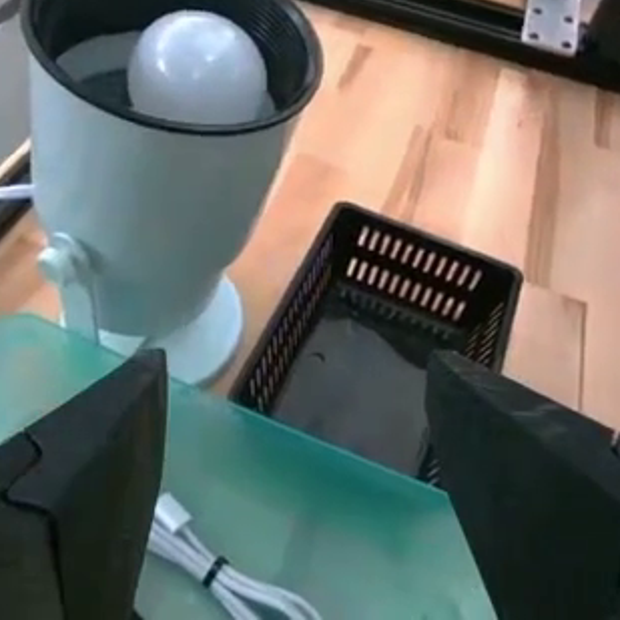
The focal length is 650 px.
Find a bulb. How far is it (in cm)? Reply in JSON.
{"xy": [197, 69], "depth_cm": 24.5}
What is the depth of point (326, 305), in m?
0.399
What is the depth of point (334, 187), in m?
0.474
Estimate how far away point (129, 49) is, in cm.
27.2
